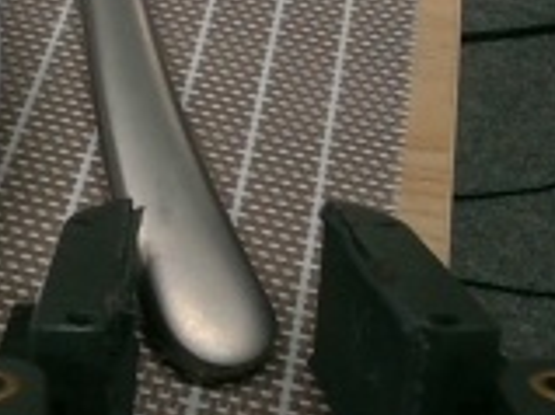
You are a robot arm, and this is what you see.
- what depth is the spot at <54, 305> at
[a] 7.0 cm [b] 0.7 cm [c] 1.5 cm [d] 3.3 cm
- a
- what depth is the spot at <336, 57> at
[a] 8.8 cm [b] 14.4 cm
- b
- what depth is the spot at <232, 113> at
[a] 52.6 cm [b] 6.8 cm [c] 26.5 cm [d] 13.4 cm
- d
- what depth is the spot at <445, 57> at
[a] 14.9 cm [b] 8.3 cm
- a
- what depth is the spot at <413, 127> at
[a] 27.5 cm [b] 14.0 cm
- b
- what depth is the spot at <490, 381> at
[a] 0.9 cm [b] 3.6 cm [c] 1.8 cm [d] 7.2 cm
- d
